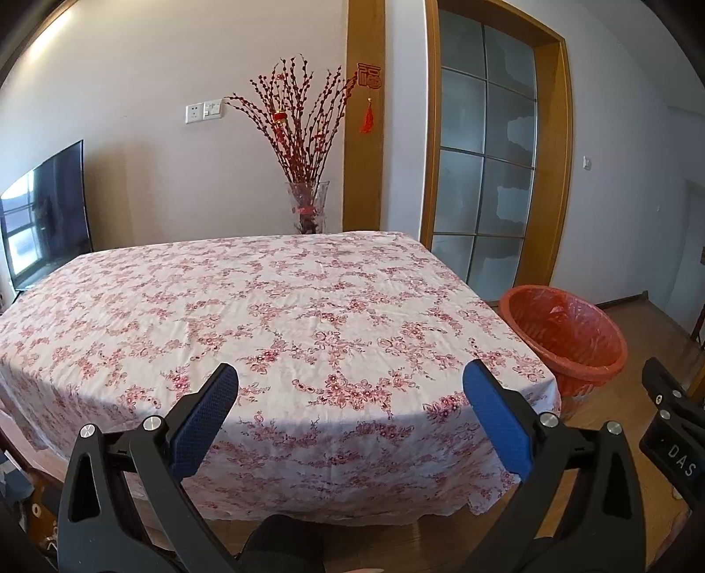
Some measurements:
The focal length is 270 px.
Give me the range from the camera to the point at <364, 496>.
Approximately 29.8 centimetres.
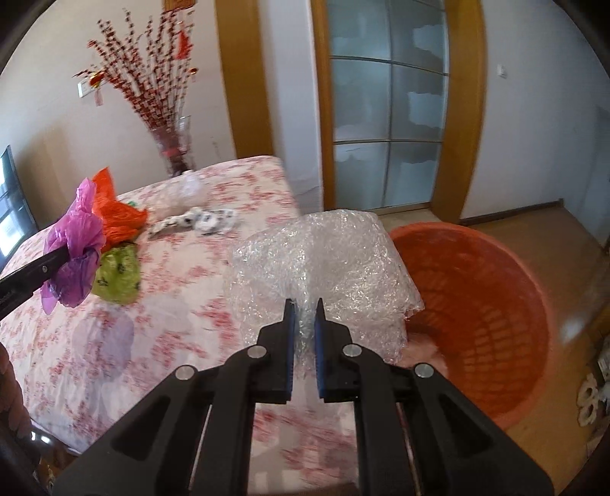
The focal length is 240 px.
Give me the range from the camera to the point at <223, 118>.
Approximately 78.4 centimetres.
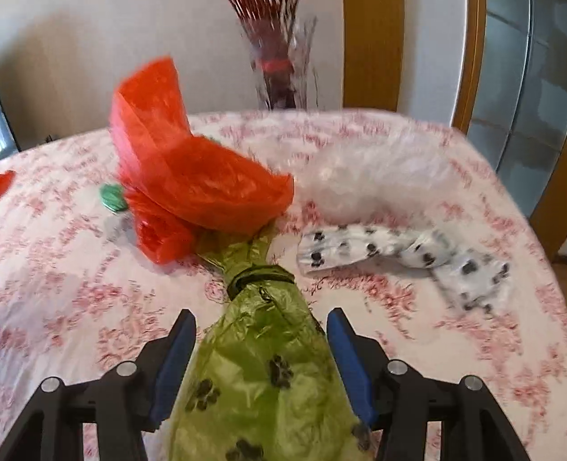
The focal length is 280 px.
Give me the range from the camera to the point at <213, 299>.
Approximately 15.7 centimetres.
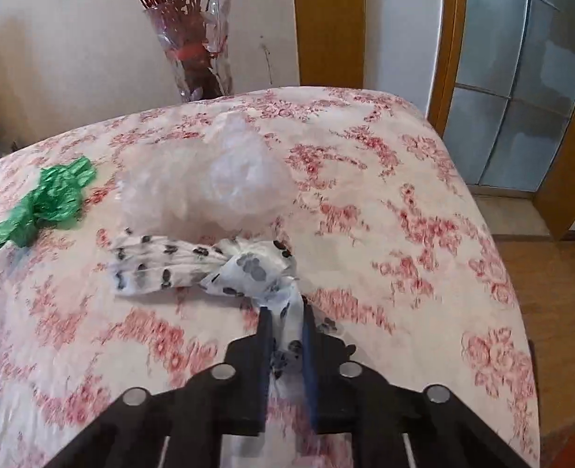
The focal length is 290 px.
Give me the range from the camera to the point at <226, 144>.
Approximately 13.3 centimetres.
